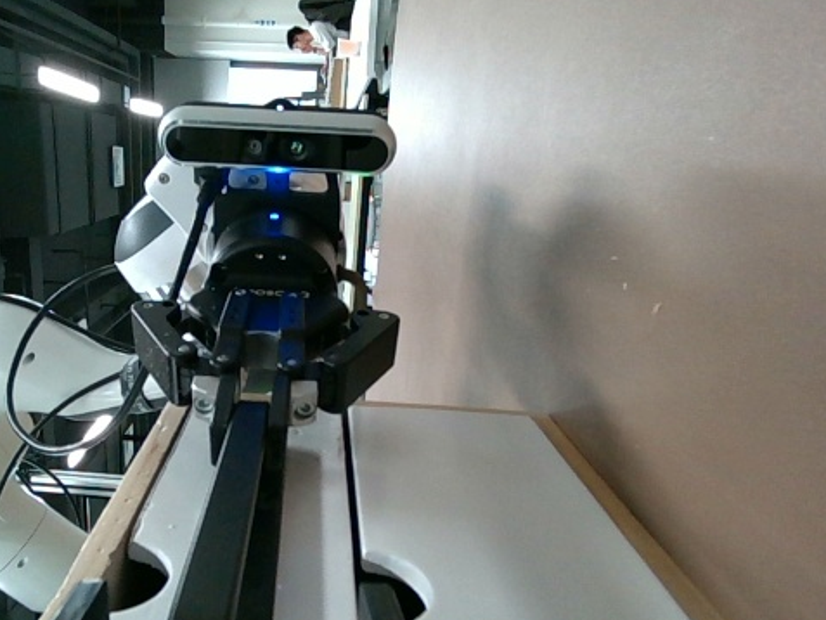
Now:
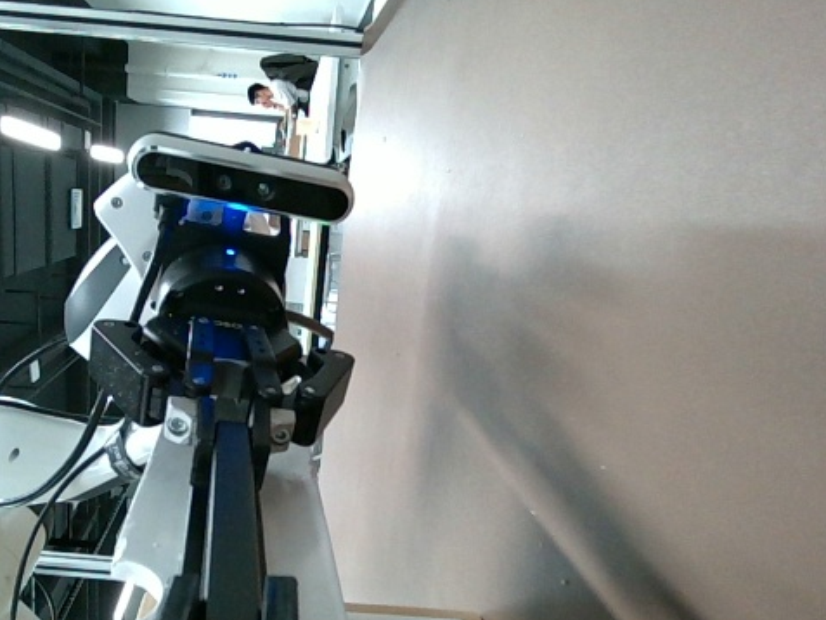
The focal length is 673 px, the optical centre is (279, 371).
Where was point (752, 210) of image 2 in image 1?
out of view
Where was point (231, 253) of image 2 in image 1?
moved
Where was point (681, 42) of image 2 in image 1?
out of view
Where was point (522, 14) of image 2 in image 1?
out of view
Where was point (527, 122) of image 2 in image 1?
out of view
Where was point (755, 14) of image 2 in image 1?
out of view
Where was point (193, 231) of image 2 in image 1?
moved
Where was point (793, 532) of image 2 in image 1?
out of view
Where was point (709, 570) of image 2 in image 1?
out of view
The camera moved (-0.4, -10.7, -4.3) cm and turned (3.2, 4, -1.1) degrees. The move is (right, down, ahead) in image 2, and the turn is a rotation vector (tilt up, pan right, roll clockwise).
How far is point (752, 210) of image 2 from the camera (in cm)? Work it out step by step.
Same point in image 1: out of view, so can't triangulate
Estimated depth ≈ 20.7 cm
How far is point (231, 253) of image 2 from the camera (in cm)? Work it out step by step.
Same point in image 1: it moved, so can't triangulate
Estimated depth ≈ 31.8 cm
